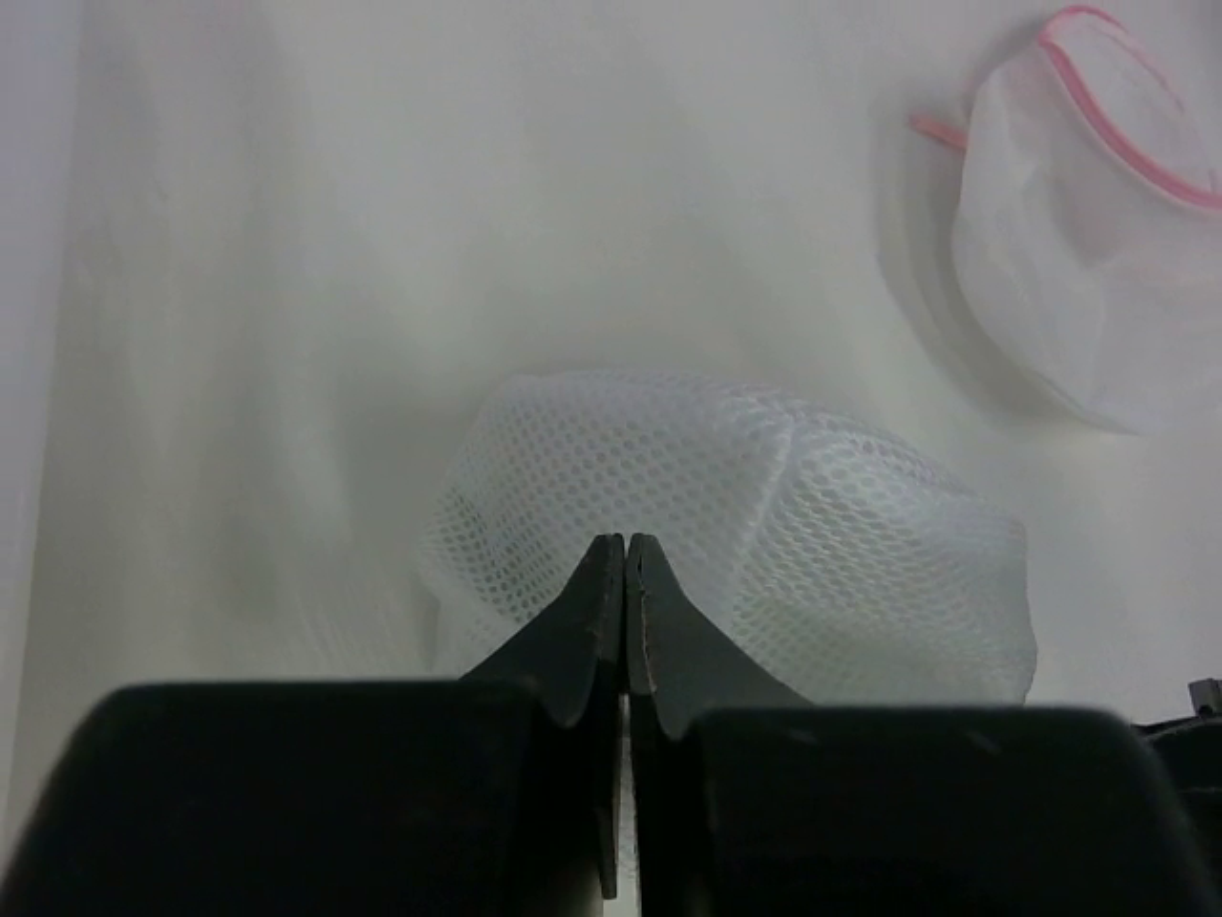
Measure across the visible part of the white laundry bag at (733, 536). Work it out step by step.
Actual span: about 16.5 cm
Edge pixels: (433, 514), (1024, 558)
Span in the image = sqrt((1024 - 433)^2 + (558 - 514)^2) = 593 px
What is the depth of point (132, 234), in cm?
24.8
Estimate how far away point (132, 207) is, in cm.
24.9
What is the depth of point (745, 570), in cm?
17.6
